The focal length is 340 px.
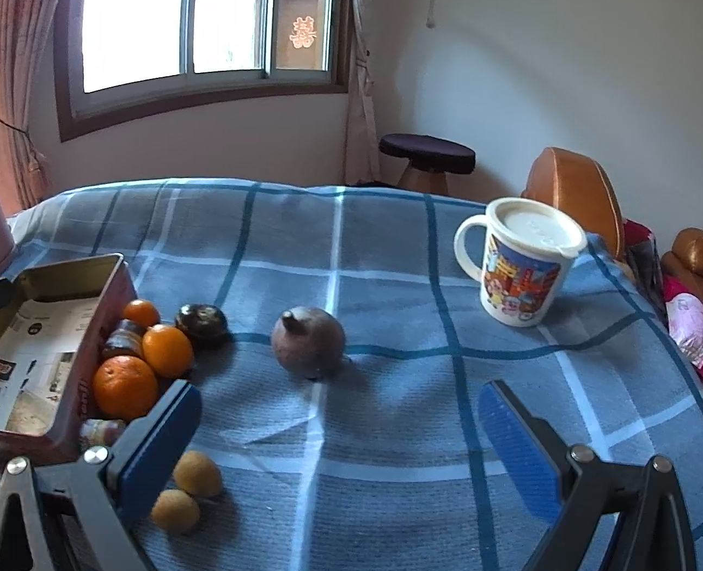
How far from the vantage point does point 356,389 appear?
0.729 ft

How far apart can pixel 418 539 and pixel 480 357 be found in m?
0.156

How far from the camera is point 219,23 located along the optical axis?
1160 mm

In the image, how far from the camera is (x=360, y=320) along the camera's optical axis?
0.283 m

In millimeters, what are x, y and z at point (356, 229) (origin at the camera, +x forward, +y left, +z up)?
(355, -6, 60)

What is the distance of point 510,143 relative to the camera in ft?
6.548

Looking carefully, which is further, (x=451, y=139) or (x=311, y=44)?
(x=451, y=139)

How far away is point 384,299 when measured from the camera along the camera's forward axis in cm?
31.0

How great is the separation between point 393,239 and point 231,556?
12.51 inches

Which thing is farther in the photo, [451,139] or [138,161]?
[451,139]

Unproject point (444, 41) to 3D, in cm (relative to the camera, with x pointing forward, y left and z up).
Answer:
(183.1, -68.0, 172.9)

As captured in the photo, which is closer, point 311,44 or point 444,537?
point 444,537

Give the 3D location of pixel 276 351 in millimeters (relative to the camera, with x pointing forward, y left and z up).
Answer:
(215, 50, -44)

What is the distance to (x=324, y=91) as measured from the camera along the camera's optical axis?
74.66 inches

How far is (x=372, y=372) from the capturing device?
9.35 inches

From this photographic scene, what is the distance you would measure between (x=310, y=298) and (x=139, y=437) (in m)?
0.232

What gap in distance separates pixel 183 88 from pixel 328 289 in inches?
55.79

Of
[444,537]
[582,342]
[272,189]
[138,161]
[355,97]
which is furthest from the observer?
[355,97]

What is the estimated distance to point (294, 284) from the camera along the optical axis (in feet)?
1.040

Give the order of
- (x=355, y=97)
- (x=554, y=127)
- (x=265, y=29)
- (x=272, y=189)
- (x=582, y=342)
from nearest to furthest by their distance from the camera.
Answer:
(x=582, y=342), (x=272, y=189), (x=265, y=29), (x=554, y=127), (x=355, y=97)

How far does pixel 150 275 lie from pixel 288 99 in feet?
5.648

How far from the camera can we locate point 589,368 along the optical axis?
22.4cm

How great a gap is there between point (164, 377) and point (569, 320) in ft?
1.163
